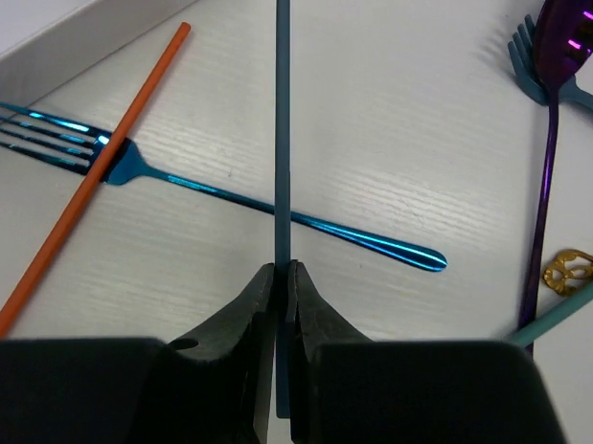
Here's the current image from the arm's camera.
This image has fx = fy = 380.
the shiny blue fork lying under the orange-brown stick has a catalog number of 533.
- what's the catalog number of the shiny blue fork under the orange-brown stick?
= its catalog number is 533.
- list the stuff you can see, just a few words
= forks, spoon, sticks, gold ornament, gripper
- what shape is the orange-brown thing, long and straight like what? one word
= stick
- Is the orange-brown stick seen at (94, 183) at less than 0.08 metres from the camera? Answer yes or no.
= no
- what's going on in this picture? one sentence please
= a black gripper is holding a thin dark blue stick over a white surface with colorful forks, a purple spoon and other sticks lying around.
- I'm wondering how far the thin navy stick-like utensil seen at (282, 135) is from the purple spoon seen at (549, 183). [m]
= 0.140
- Depth estimate for the blue fork seen at (305, 221), please. [m]
= 0.186
- Depth of the thin navy stick-like utensil seen at (282, 135) from the viewer? [m]
= 0.183
